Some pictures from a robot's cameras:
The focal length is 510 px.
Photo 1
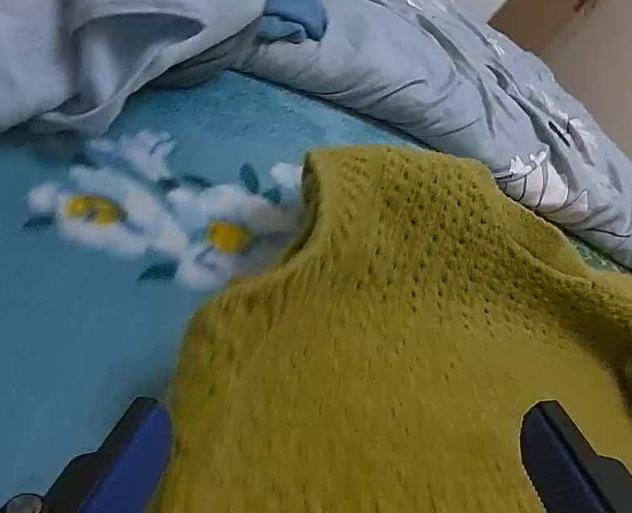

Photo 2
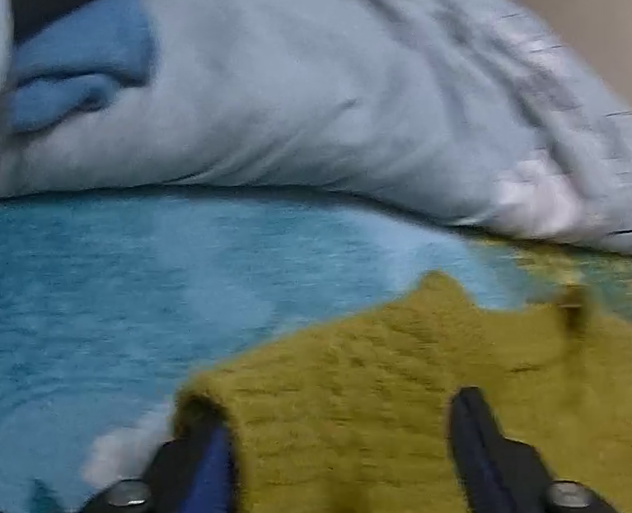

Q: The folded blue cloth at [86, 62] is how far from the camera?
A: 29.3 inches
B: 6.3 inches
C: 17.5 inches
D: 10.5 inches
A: B: 6.3 inches
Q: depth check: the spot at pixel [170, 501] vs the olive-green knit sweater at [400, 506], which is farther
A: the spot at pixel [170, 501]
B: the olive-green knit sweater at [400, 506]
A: B: the olive-green knit sweater at [400, 506]
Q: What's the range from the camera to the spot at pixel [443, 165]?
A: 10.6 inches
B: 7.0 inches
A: A: 10.6 inches
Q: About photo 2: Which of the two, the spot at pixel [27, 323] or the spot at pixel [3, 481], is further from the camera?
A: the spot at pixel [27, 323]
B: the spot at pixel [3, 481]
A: A: the spot at pixel [27, 323]
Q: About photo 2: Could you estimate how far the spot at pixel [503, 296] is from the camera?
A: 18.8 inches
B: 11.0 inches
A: B: 11.0 inches
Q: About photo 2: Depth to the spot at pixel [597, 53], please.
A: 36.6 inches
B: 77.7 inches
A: B: 77.7 inches
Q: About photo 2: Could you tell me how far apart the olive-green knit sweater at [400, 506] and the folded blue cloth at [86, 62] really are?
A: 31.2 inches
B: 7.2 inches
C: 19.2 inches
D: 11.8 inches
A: B: 7.2 inches
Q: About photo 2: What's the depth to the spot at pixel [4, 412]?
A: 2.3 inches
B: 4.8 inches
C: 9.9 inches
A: B: 4.8 inches
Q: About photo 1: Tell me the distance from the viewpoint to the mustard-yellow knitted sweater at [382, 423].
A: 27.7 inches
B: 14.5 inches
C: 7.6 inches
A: C: 7.6 inches
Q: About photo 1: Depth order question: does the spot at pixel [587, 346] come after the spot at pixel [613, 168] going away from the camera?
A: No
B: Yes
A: A: No
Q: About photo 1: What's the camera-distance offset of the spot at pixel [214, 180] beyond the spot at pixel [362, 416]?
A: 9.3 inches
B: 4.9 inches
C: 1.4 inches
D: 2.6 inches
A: D: 2.6 inches
